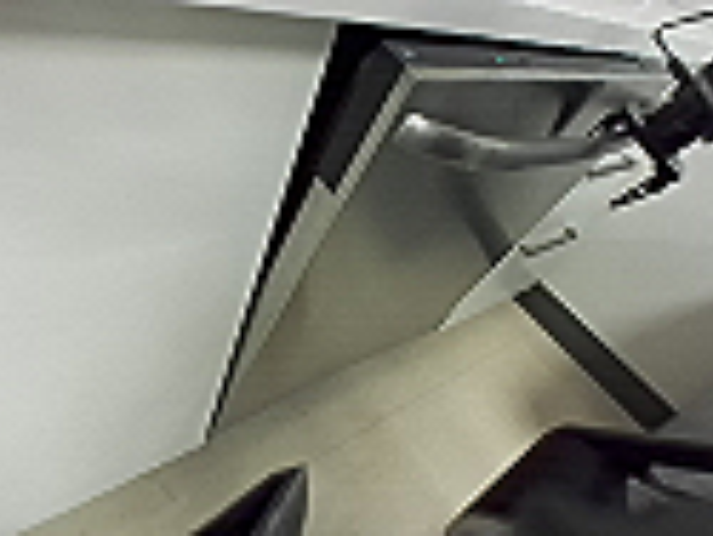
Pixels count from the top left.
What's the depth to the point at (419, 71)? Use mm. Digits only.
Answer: 435
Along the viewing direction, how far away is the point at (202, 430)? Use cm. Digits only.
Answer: 87.7
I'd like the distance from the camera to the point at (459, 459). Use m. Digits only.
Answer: 1.161
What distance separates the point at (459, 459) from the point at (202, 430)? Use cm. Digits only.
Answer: 58.8
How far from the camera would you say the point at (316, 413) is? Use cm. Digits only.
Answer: 112.0
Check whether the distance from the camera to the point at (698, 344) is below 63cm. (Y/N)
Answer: N.
